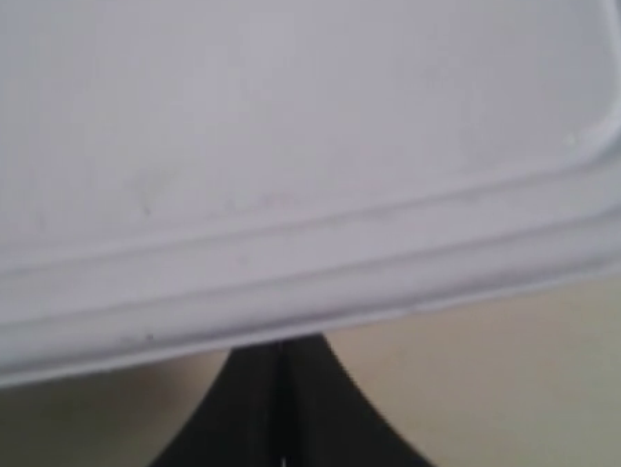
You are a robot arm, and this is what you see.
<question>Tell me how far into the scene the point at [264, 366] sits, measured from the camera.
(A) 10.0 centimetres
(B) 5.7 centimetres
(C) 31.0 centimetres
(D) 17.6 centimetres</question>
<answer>(A) 10.0 centimetres</answer>
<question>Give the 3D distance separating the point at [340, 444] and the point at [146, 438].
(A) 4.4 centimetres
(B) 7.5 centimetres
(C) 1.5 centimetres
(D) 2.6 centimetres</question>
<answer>(B) 7.5 centimetres</answer>
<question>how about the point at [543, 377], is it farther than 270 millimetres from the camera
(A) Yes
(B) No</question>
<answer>(B) No</answer>
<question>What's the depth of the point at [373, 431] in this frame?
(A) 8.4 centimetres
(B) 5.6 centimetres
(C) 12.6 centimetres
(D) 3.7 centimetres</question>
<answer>(A) 8.4 centimetres</answer>
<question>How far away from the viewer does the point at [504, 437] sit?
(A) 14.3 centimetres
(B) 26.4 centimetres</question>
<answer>(A) 14.3 centimetres</answer>
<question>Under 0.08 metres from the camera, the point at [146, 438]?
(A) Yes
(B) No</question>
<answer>(B) No</answer>
